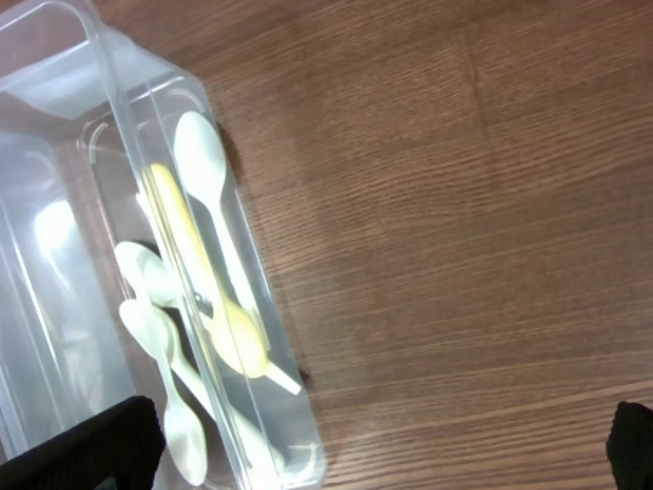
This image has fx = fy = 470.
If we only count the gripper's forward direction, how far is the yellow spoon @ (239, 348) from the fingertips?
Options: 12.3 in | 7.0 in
7.0 in
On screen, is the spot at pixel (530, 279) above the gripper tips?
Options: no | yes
yes
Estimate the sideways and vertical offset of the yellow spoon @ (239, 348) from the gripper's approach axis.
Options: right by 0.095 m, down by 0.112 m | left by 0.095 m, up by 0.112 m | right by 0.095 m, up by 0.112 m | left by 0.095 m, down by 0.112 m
left by 0.095 m, down by 0.112 m
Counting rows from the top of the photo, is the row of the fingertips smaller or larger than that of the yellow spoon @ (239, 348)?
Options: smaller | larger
larger
